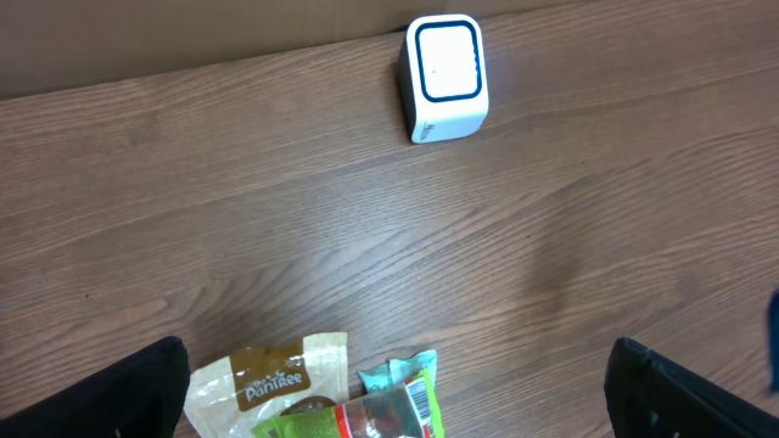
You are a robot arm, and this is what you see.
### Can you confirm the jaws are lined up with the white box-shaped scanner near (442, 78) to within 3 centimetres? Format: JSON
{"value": false}

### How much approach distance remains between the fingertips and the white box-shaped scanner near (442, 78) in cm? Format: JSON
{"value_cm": 39.5}

